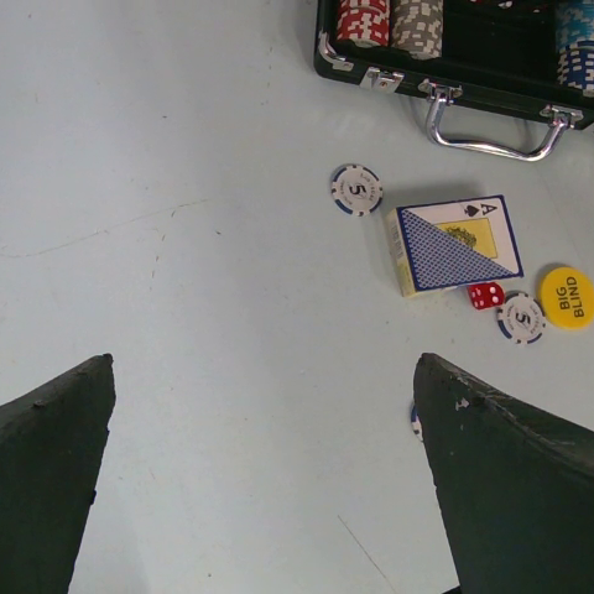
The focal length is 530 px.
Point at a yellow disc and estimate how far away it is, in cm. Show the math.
Position in the image: (567, 296)
Edges: (568, 266), (568, 329)
Size in pixels = 329 - 266 = 63 px
Real size ~ 5.1 cm
Distance from the camera = focal length * real size / size in pixels = 530 * 5.1 / 63 = 42.9 cm
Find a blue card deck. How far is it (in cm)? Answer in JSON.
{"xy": [457, 244], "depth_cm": 39.1}
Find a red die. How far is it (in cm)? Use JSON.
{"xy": [484, 296], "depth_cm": 40.5}
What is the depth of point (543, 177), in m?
0.441
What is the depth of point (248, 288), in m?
0.377
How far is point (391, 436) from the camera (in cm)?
37.6
